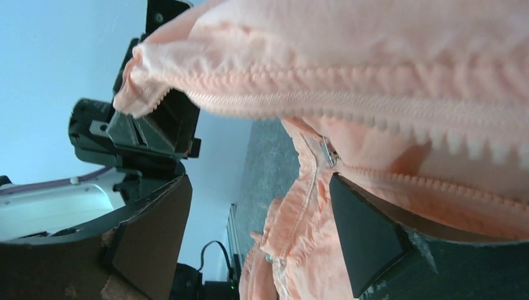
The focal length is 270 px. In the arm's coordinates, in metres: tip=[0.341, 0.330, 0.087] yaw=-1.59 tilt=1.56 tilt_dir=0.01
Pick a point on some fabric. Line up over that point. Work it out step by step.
Fabric: at (392, 77)
Where the gripper would land: (360, 197)
Error right in the image ≈ 0.085 m
Error up in the image ≈ -0.007 m, ignoring height (the point only appears above the landing spot because of the viewpoint)
Image right, in the arm's axes = (cos(yaw), sin(yaw)) = (cos(-1.59), sin(-1.59)) = (-0.019, -1.000)
Image up, in the arm's axes = (-sin(yaw), cos(yaw)) = (1.000, -0.019)
Move = error right * image right + error up * image up = 0.085 * (-0.019, -1.000) + (-0.007) * (1.000, -0.019) = (-0.009, -0.085) m
New position = tip + move = (0.341, 0.330) + (-0.009, -0.085) = (0.332, 0.245) m
Distance to move = sqrt((-0.009)^2 + (-0.085)^2) = 0.085 m
Lined up before the move (within 0.02 m)? 0.085 >= 0.02, so no
